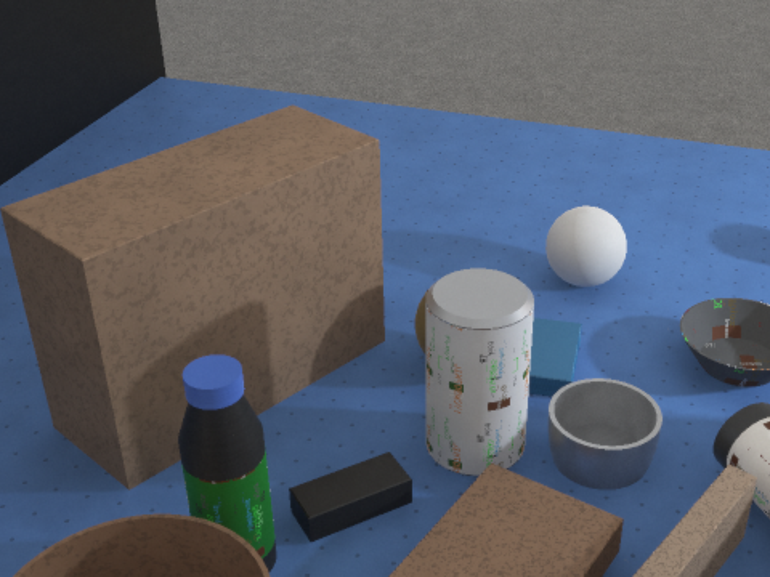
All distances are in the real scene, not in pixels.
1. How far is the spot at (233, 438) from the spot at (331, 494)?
4.2 inches
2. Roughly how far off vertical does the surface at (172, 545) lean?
1°
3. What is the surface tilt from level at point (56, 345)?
90°
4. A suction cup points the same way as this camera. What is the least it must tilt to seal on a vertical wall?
32°
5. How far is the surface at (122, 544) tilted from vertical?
0°
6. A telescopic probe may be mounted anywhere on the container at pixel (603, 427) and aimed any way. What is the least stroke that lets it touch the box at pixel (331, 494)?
3.8 inches
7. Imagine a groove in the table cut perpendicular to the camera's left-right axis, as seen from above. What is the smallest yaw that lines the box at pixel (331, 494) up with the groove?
64°
